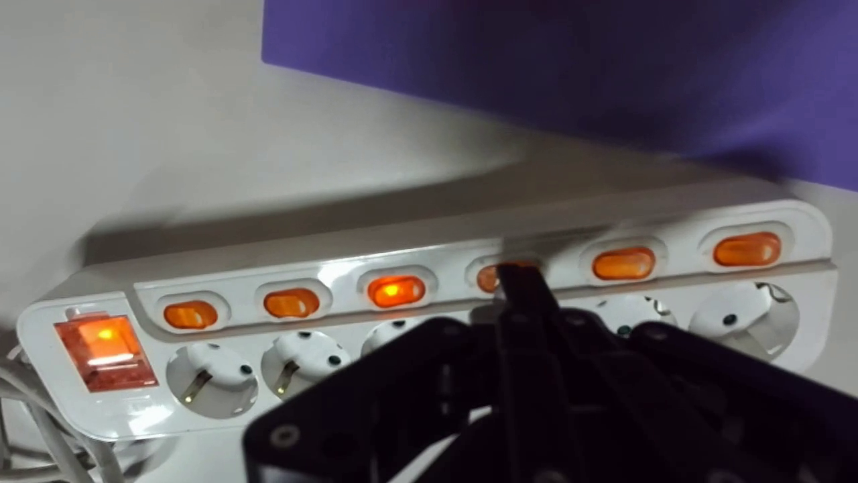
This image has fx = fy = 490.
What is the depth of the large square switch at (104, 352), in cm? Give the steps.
Physical size: about 3.5 cm
Endpoints: (87, 314), (121, 389)
Size in pixels = sqrt((121 - 87)^2 + (389 - 314)^2) = 82 px
Depth = focal length * physical size / size in pixels = 490 * 3.5 / 82 = 20.9 cm
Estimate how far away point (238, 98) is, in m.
0.197
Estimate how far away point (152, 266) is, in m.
0.201
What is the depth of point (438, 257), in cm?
17.7
